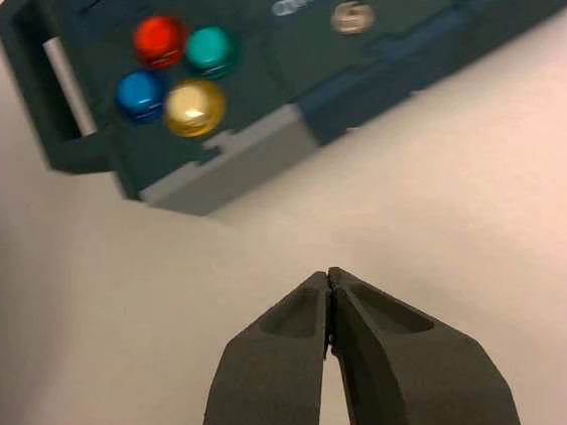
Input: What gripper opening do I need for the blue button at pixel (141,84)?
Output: 2.6 cm.
